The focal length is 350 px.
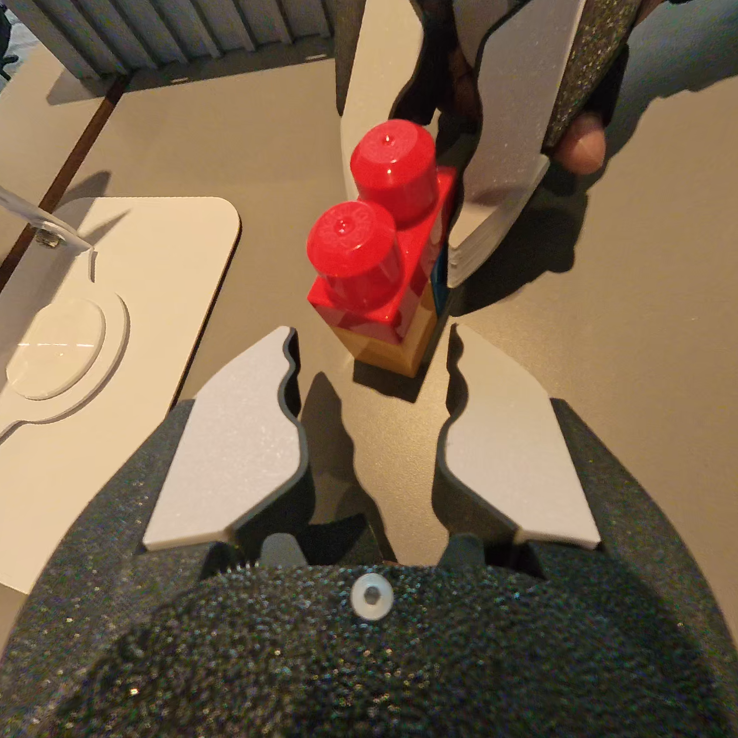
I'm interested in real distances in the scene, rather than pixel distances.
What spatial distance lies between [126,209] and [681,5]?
0.359 metres

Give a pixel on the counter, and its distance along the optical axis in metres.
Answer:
(592,371), 0.140 metres

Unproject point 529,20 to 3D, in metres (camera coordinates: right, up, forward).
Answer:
(0.048, 0.104, 0.101)

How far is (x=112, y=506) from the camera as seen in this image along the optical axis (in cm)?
6.6

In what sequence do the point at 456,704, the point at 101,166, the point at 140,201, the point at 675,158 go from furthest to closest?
the point at 101,166
the point at 140,201
the point at 675,158
the point at 456,704

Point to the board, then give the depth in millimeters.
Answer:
[152, 303], 207 millimeters

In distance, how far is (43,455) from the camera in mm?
189

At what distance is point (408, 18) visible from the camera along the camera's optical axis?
4.56 inches

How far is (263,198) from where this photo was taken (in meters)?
0.219

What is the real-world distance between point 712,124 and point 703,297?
0.095 meters

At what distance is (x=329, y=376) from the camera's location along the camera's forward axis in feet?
0.553

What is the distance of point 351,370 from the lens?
166mm

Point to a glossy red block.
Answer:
(367, 253)

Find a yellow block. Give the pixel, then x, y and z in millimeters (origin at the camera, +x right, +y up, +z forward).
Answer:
(388, 348), at (7, 8, 130)

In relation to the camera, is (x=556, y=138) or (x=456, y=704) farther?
(x=556, y=138)

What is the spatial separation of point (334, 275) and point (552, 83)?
0.090 metres

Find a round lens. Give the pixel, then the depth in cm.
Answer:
[59, 348], 20.2 cm

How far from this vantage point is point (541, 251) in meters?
0.162

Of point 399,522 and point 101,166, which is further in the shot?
point 101,166

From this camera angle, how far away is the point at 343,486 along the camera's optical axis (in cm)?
15.0

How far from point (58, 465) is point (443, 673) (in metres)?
0.220

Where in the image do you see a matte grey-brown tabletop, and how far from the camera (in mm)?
(637, 394), 134 mm

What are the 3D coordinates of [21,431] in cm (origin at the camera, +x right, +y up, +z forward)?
(-19.0, -3.4, 19.8)
